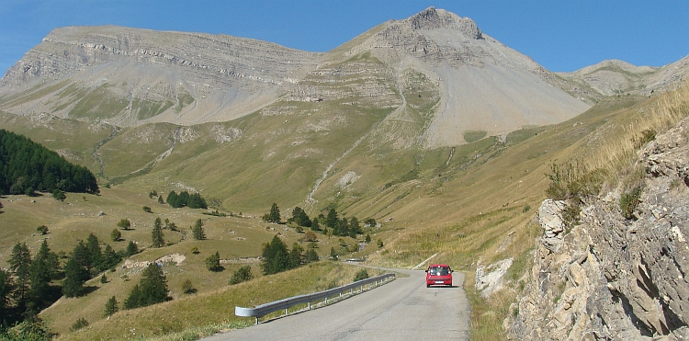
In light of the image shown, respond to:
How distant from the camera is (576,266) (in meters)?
8.88

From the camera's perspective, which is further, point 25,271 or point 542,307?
point 25,271

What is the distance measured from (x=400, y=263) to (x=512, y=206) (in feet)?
58.6

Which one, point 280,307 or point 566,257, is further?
point 280,307

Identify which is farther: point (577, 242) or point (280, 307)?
point (280, 307)

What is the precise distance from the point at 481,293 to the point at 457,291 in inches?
217

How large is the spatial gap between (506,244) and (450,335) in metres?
18.6

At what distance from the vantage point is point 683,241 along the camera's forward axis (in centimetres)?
539

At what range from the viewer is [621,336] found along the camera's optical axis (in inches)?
263

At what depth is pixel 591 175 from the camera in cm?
985

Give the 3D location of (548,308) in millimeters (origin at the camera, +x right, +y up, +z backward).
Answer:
(4319, -2912, -9906)

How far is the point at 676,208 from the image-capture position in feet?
19.2

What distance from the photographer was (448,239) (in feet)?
201

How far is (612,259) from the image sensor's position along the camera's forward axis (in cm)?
727

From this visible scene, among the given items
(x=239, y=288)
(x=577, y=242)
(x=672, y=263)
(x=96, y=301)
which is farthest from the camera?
(x=96, y=301)

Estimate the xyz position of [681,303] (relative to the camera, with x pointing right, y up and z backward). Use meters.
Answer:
(3.84, -1.52, -5.34)

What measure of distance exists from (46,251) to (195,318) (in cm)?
6005

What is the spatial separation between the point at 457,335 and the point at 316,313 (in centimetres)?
768

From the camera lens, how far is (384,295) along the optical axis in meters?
28.4

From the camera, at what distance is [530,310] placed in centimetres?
1097

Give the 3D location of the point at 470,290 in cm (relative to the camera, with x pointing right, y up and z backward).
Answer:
(777, -740, -2883)

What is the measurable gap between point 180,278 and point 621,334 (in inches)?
2740

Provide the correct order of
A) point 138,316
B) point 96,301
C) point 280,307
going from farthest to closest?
point 96,301 > point 138,316 > point 280,307
